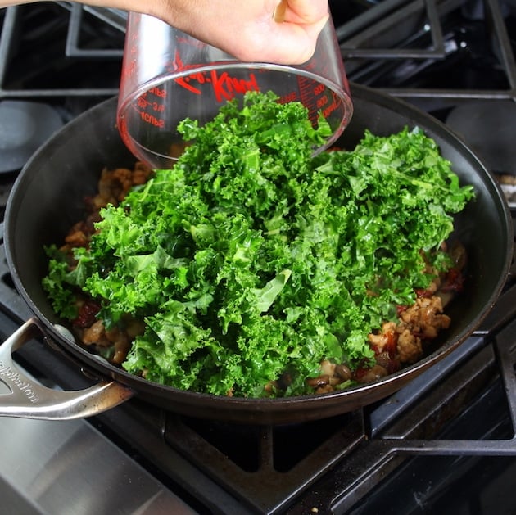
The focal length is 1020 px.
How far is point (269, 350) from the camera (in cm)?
50.7
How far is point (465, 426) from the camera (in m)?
0.56
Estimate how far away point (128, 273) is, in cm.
51.6
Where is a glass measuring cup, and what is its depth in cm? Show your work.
Location: (212, 83)
Edges: (120, 89), (346, 81)
Size in pixels = √((346 - 120)² + (89 - 81)²) = 226 px
Real size ≈ 13.0 cm
Distance from the camera = focal length × real size / size in pixels = 1020 × 13.0 / 226 = 58.7 cm
